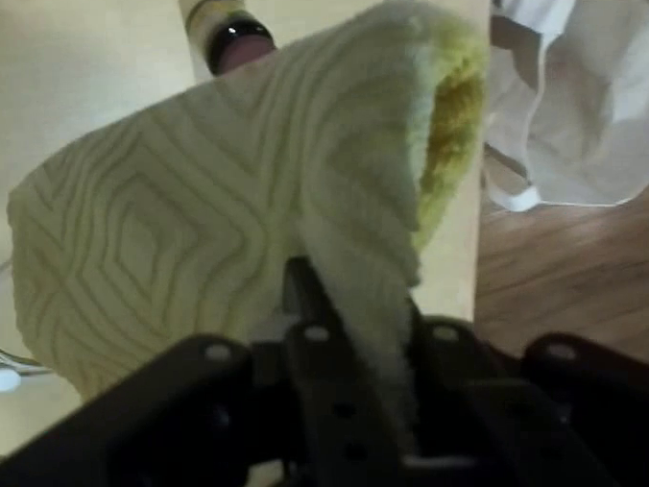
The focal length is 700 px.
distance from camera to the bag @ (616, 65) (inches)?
It's roughly 31.4 in from the lens.
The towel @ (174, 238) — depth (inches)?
Around 7.1 in.
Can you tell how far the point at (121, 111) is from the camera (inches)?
Approximately 20.2 in.
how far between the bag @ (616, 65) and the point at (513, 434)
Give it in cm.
Just about 78.5 cm.
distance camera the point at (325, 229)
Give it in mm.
153 mm or so.
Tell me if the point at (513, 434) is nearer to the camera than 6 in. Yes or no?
yes
